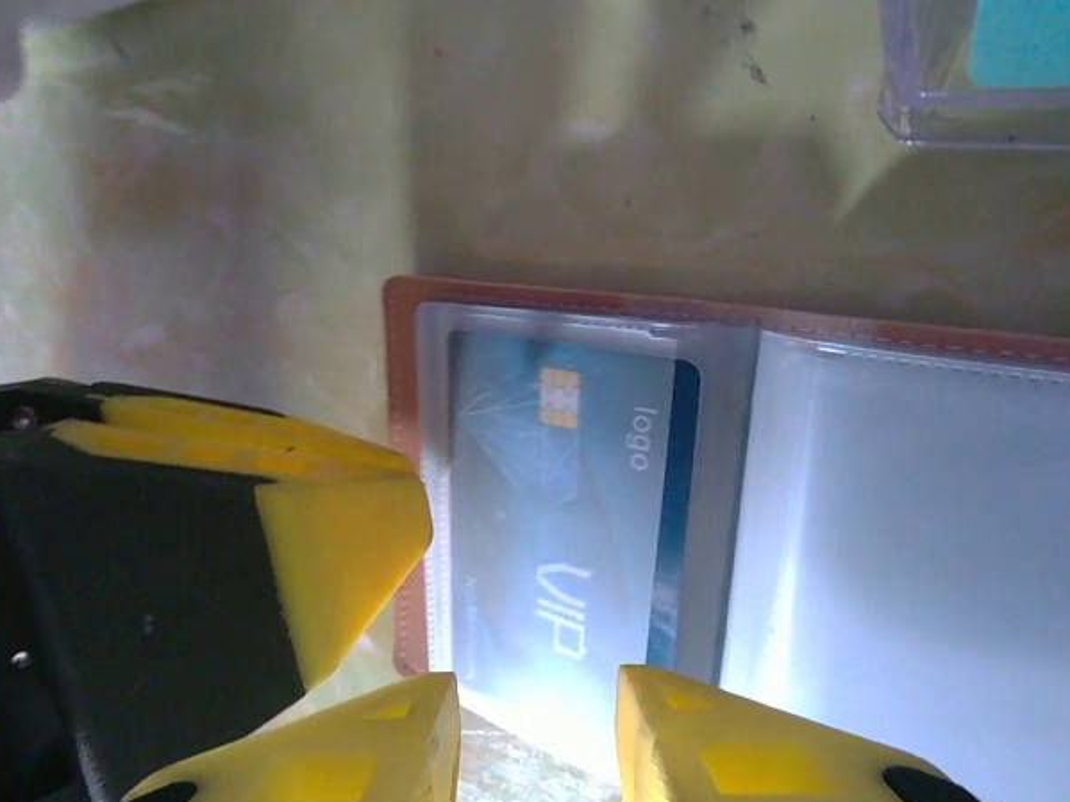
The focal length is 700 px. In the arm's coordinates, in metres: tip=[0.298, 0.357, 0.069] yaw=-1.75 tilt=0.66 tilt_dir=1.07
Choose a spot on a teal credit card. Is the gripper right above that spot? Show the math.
Teal credit card: pixel (1028, 38)
Where the gripper would land: (668, 590)
Error right in the picture ≈ 0.043 m
Error up in the picture ≈ 0.081 m
Picture right, in the arm's axes = (cos(yaw), sin(yaw)) = (cos(-1.75), sin(-1.75)) = (-0.178, -0.984)
Picture up, in the arm's axes = (-sin(yaw), cos(yaw)) = (0.984, -0.178)
Move = error right × picture right + error up × picture up = 0.043 × (-0.178, -0.984) + 0.081 × (0.984, -0.178) = (0.072, -0.057) m
Target = tip + move = (0.298, 0.357) + (0.072, -0.057) = (0.370, 0.300) m
Length of the move = √(0.072² + (-0.057)²) = 0.092 m
Lined up (within 0.02 m)? 0.092 ≥ 0.02, so no
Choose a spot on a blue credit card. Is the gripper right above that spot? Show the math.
Blue credit card: pixel (567, 518)
Where the gripper would land: (668, 590)
Error right in the picture ≈ -0.021 m
Error up in the picture ≈ 0.008 m
Picture right, in the arm's axes = (cos(yaw), sin(yaw)) = (cos(-1.75), sin(-1.75)) = (-0.178, -0.984)
Picture up, in the arm's axes = (-sin(yaw), cos(yaw)) = (0.984, -0.178)
Move = error right × picture right + error up × picture up = -0.021 × (-0.178, -0.984) + 0.008 × (0.984, -0.178) = (0.012, 0.019) m
Target = tip + move = (0.298, 0.357) + (0.012, 0.019) = (0.310, 0.376) m
Length of the move = √(0.012² + 0.019²) = 0.022 m
Lined up (within 0.02 m)? 0.022 ≥ 0.02, so no
